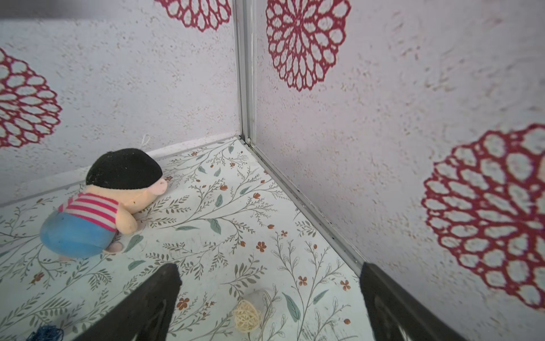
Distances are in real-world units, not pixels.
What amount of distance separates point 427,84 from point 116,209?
0.442m

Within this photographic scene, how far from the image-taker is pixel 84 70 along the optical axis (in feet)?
1.180

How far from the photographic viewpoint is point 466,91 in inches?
7.36

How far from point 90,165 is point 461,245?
2.251ft

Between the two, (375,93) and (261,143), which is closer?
(375,93)

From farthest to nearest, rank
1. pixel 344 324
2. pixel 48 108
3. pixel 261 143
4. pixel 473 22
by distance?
pixel 261 143 > pixel 48 108 > pixel 344 324 > pixel 473 22

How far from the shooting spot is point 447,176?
21.7 cm

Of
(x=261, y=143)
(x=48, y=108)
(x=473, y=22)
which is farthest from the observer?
(x=261, y=143)

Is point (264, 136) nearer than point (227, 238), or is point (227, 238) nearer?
point (227, 238)

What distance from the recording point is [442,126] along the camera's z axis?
8.23 inches

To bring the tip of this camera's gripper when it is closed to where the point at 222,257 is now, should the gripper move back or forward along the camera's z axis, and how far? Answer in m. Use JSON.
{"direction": "forward", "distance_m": 0.203}

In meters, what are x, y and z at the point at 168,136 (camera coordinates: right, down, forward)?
(-0.269, -0.075, 0.504)

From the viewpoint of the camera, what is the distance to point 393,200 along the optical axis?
0.278 m

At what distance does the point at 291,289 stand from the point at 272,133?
34.5 cm

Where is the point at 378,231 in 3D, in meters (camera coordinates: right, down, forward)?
(0.180, 0.100, 0.315)

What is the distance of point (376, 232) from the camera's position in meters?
0.318

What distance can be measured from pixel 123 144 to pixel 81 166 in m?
0.093

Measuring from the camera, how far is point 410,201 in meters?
0.258

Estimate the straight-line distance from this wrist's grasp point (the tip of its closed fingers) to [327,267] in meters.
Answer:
0.236

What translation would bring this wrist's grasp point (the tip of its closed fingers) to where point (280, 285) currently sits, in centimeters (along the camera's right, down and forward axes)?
(1.5, 10.7, 17.7)

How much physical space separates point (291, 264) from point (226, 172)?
0.794 ft

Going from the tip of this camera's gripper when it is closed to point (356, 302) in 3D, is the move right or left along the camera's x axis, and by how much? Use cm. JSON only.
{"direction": "right", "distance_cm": 11.8}

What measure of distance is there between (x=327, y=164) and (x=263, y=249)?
7.36 inches

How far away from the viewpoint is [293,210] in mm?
370

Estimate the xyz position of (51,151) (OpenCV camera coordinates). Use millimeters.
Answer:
(-451, -29, 392)

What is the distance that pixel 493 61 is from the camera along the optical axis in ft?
0.552

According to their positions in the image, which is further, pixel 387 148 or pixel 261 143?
pixel 261 143
